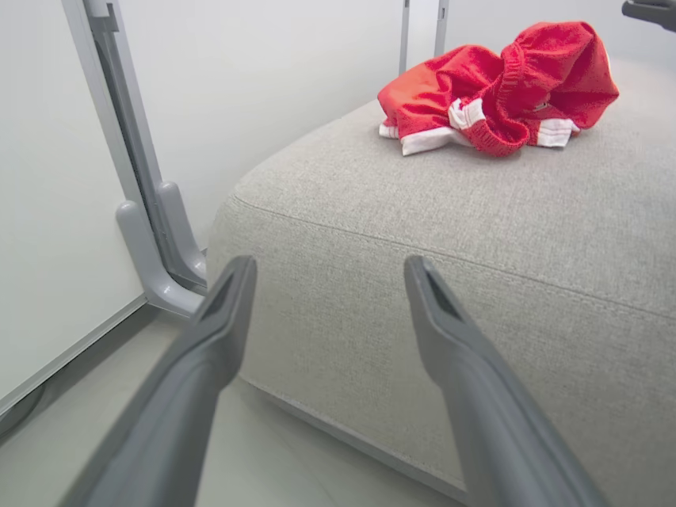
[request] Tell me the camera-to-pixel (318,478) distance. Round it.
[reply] It's roughly 48 centimetres from the lens.
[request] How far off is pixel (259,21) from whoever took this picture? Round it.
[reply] It's roughly 72 centimetres from the lens.
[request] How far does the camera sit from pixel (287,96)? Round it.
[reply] Roughly 86 centimetres from the viewpoint.
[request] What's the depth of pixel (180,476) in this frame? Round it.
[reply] About 6 centimetres.
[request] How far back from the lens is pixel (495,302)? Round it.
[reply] 26 centimetres, roughly.
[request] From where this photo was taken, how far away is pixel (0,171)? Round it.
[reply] Depth: 43 centimetres.
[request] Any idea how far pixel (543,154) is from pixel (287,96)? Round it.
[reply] approx 66 centimetres
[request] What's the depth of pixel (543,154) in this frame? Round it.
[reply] Roughly 34 centimetres from the viewpoint.
